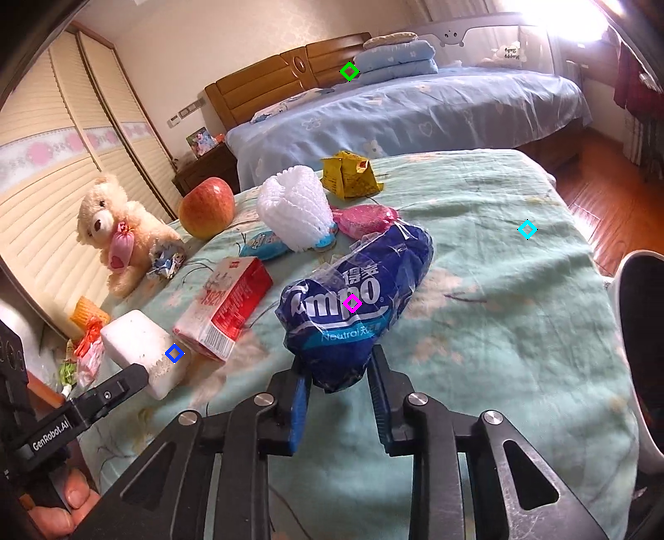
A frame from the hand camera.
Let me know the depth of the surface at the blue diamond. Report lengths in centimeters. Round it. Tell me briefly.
That's 16 cm.
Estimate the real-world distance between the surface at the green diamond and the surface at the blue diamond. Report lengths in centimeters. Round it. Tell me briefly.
Approximately 278 cm.
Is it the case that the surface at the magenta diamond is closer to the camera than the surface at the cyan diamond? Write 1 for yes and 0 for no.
1
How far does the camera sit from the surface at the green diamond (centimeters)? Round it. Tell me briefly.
Maybe 188 cm.
